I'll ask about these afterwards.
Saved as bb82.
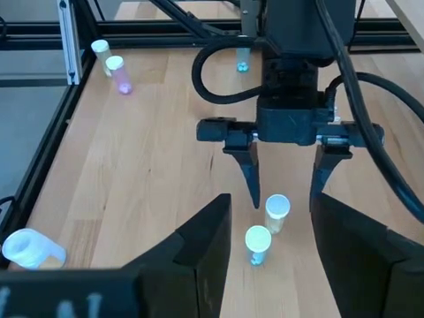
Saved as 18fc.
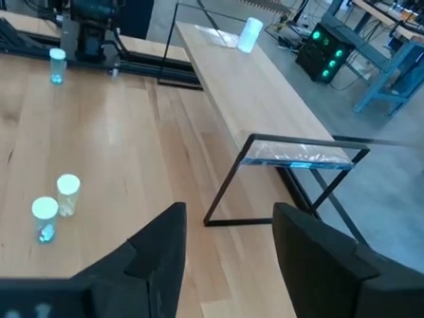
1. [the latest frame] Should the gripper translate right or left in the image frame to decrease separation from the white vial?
Left
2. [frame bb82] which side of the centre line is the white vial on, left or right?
Right
